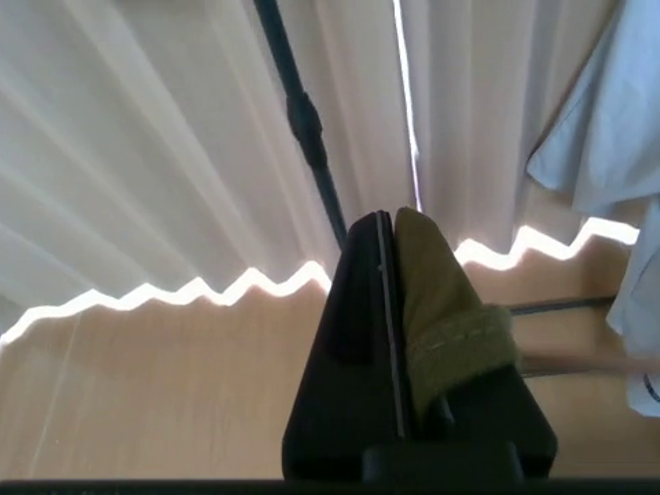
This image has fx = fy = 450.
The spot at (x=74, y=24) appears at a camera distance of 66 cm.
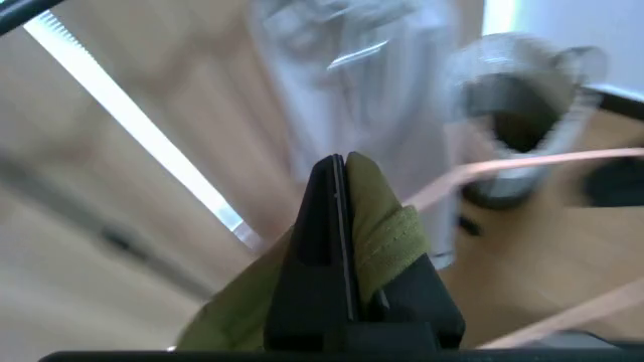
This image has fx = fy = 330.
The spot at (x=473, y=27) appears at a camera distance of 122 cm.
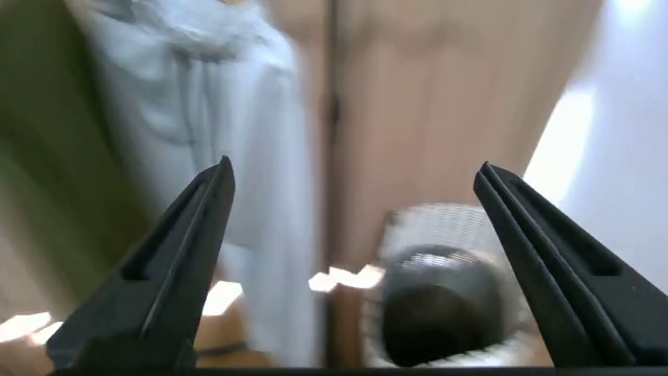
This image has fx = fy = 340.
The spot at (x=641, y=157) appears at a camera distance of 78 cm.
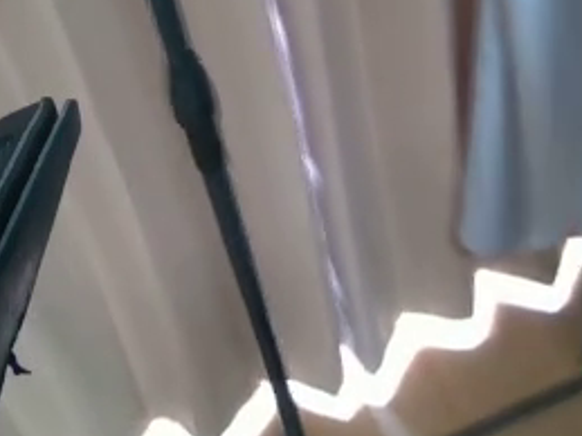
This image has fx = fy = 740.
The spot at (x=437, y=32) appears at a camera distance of 85 cm.
